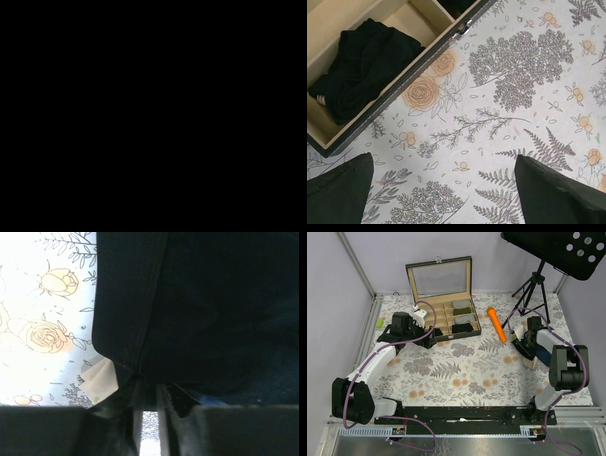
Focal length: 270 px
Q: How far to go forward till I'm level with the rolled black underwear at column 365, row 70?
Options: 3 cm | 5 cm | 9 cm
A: 9 cm
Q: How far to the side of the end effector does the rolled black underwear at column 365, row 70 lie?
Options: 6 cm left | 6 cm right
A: 6 cm left
